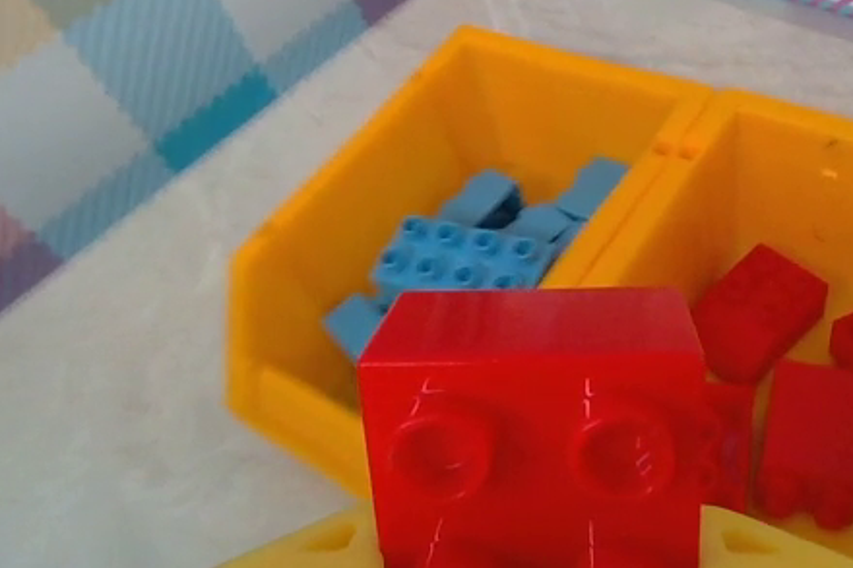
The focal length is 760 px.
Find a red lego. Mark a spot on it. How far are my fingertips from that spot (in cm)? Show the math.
Where the fingertips would meet: pixel (545, 551), depth ≈ 9.3 cm
Red lego: pixel (539, 475), depth ≈ 6.9 cm
Forward = object depth − fingertip depth = 6.9 − 9.3 = -2.4 cm
Right of the fingertips ≈ -0.1 cm
Down from the fingertips ≈ -1.6 cm
Total distance = √(forward² + right² + down²) = √((-2.4)² + (-0.1)² + (-1.6)²) = 2.9 cm
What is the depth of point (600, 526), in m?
0.070
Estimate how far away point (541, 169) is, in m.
0.353
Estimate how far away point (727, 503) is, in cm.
23.3
